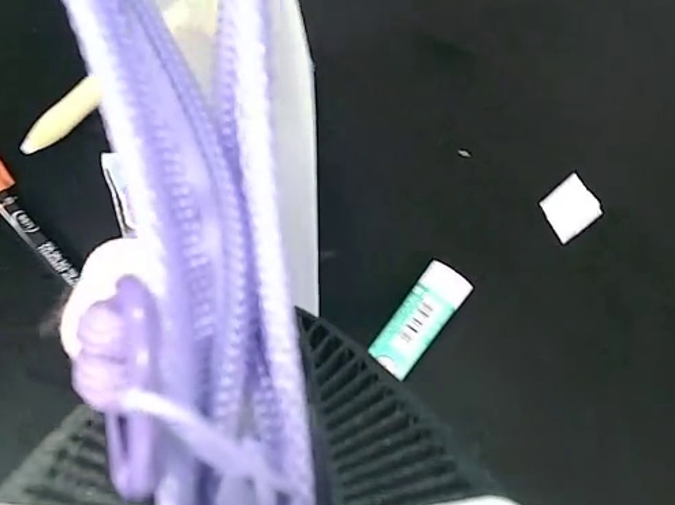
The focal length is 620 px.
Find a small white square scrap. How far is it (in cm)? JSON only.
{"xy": [571, 209], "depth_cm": 29.0}
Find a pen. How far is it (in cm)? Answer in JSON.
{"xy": [71, 122], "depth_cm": 26.3}
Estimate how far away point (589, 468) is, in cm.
29.9
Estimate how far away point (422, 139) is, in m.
0.28
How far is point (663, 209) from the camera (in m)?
0.29
